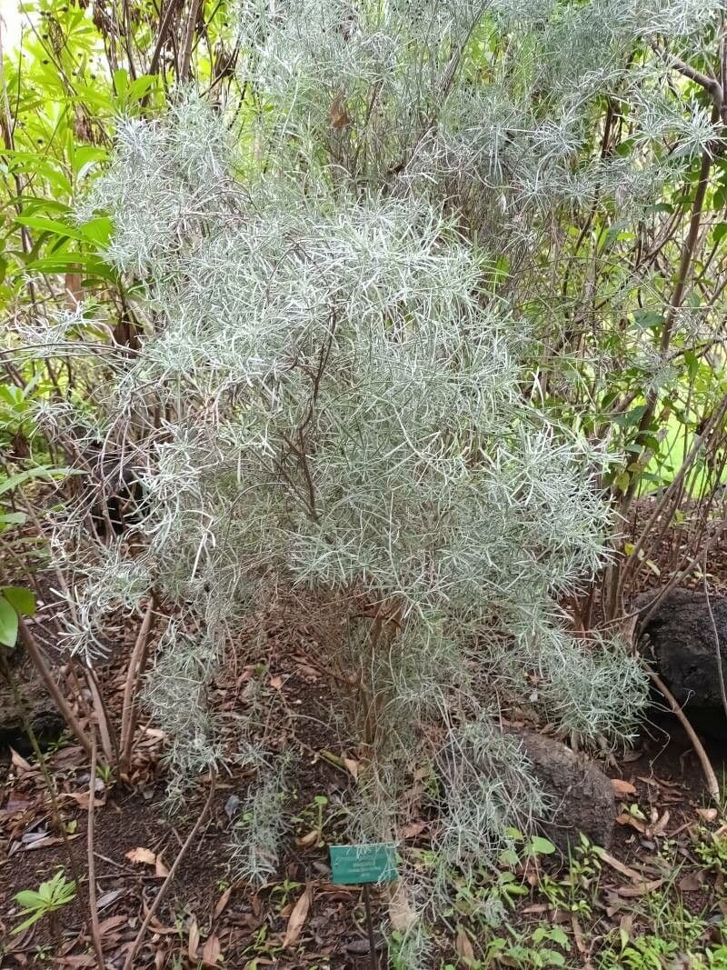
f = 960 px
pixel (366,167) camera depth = 1.57 m
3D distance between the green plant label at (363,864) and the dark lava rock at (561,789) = 0.63 m
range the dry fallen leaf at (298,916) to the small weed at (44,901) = 0.45 m
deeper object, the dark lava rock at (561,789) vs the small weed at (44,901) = the dark lava rock
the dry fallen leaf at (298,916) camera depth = 1.76 m
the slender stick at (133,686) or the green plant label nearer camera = the green plant label
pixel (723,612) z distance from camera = 2.20 m
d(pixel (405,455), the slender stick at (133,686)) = 0.96 m
